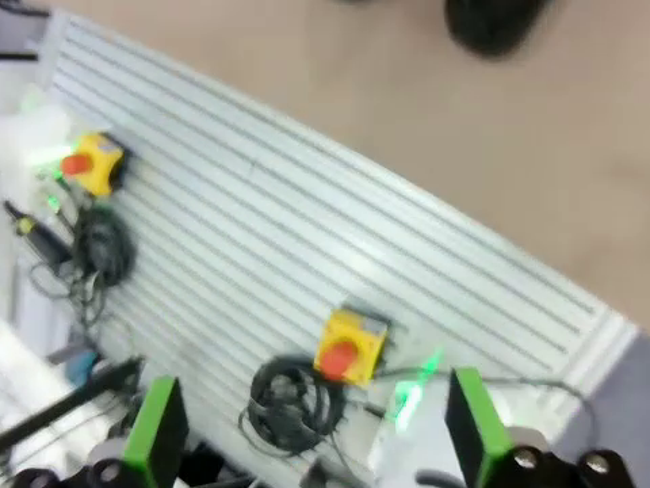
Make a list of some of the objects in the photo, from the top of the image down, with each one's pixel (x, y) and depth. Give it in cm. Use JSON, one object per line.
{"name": "coiled black cable", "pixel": [103, 248], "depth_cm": 79.7}
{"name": "coiled black cable", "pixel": [291, 407], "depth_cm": 69.7}

